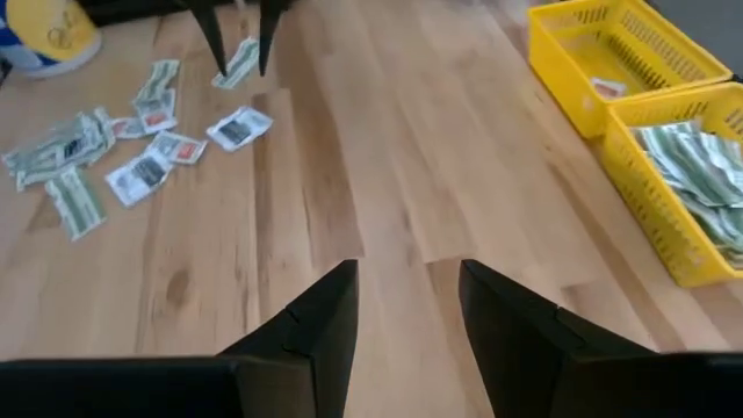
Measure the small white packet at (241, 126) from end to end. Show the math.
Real span ≈ 5.5 cm
Endpoints: (218, 142), (262, 113)
Span in pixels = √((262 − 218)² + (142 − 113)²) = 53 px
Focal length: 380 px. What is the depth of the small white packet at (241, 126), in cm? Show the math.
Distance from the camera = focal length × real span ÷ span in pixels = 380 × 5.5 ÷ 53 = 39.4 cm
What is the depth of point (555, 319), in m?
0.068
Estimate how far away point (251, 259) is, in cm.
30.9
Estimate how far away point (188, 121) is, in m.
0.408
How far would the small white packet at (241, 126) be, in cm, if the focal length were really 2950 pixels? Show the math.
Distance from the camera = focal length × real span ÷ span in pixels = 2950 × 5.5 ÷ 53 = 306.1 cm
